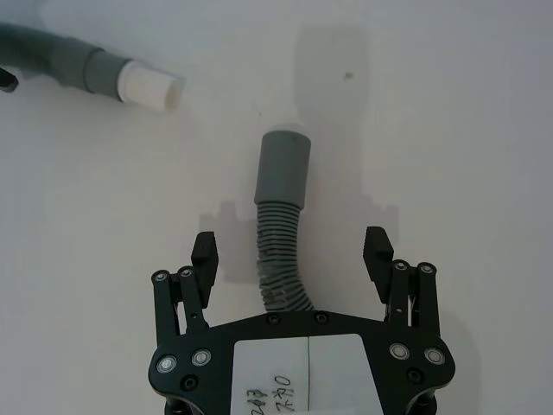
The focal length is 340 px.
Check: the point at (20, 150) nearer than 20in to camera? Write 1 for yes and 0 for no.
1

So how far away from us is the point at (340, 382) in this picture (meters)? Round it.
0.09m.

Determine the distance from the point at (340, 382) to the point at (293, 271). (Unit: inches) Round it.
3in.

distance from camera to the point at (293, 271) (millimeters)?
169mm.

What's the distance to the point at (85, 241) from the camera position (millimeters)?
208mm.

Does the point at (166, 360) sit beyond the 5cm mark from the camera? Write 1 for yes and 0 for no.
1

